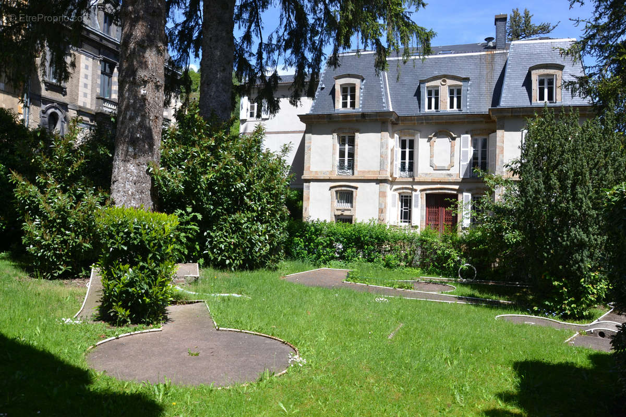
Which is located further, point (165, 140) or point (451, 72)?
point (451, 72)

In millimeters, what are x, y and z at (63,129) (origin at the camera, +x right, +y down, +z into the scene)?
(-13302, -4240, 24109)

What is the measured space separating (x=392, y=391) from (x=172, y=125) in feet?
29.7

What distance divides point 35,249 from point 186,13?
10138 millimetres

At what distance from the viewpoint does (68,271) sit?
914 centimetres

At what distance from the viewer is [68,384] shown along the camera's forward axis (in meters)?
4.20

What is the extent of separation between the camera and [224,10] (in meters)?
12.8

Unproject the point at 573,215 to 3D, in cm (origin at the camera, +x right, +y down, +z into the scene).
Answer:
(505, 13, 877)

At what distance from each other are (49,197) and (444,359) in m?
7.78

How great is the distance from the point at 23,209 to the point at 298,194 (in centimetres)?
2217

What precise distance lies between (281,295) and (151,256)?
312cm

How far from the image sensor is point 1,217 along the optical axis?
11070 millimetres

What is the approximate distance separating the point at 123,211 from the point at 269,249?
5934 mm

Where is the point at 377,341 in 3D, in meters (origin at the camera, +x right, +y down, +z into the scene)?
(0.87, 1.80, 6.12)

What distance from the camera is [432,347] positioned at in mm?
6000

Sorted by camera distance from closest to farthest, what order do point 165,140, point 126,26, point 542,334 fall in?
point 542,334 < point 126,26 < point 165,140

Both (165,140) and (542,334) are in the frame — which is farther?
(165,140)

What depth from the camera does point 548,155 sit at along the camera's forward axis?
31.4 ft

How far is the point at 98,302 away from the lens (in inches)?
281

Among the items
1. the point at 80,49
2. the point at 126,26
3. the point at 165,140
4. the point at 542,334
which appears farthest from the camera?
the point at 80,49

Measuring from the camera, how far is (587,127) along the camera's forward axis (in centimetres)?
935

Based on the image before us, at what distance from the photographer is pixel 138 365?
4.90 meters

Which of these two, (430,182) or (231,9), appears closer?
(231,9)
